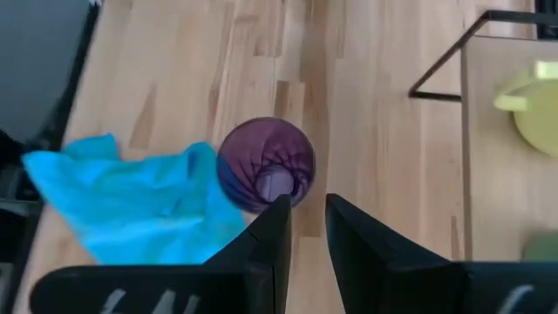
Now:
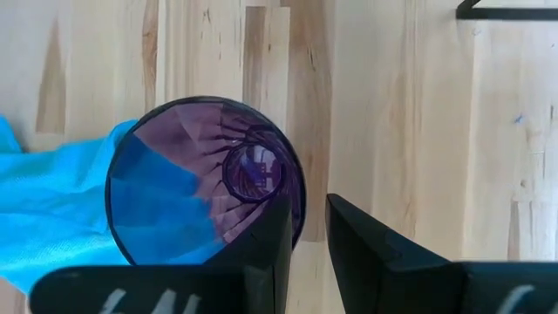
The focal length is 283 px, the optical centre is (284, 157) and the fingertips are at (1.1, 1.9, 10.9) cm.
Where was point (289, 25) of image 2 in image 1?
[304, 93]
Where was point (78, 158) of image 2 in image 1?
[159, 165]
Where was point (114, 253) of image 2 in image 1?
[175, 231]
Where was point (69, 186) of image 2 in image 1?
[150, 183]
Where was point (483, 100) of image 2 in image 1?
[428, 148]
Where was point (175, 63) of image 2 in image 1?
[229, 111]
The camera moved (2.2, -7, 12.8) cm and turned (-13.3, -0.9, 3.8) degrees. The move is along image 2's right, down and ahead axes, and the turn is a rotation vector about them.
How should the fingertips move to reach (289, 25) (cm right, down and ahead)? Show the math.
Same point in image 1: (304, 93)
Lens distortion: small
Without the rotation = (304, 93) rotated by (13.3, 0.9, -3.8) degrees = (303, 17)
Parallax in x = 303 - 289 = 14 px
Pixels from centre = 303 - 284 = 19 px
Depth = (focal length · move right - pixels from centre · move ahead) / parallax = (283 · 2.2 - 19 · 12.8) / 14 = (622.6 - 243.2) / 14 = 379.4 / 14 = 27.1 cm
Right of the camera = (x - centre x) · depth / focal length = (289 - 284) · 27.1 / 283 = 0.5 cm
Down from the camera = (y - centre y) · depth / focal length = (25 - 157) · 27.1 / 283 = -12.6 cm
Offset = (right, down, depth) - fingertips = (0.5, -12.6, 27.1) - (1.1, 1.9, 10.9) = (-0.6, -14.5, 16.2) cm
Between the fingers? no
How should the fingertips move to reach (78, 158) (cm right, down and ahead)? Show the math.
Same point in image 1: (159, 165)
Lens distortion: small
Without the rotation = (159, 165) rotated by (13.3, 0.9, -3.8) degrees = (161, 107)
Parallax in x = 161 - 78 = 83 px
Pixels from centre = 161 - 284 = -123 px
Depth = (focal length · move right - pixels from centre · move ahead) / parallax = (283 · 2.2 - (-123) · 12.8) / 83 = (622.6 - (-1574.4)) / 83 = 2197 / 83 = 26.5 cm
Right of the camera ≈ -19.6 cm
Down from the camera ≈ 0.1 cm
Offset = (right, down, depth) - fingertips = (-19.6, 0.1, 26.5) - (1.1, 1.9, 10.9) = (-20.7, -1.8, 15.6) cm
Between the fingers? no
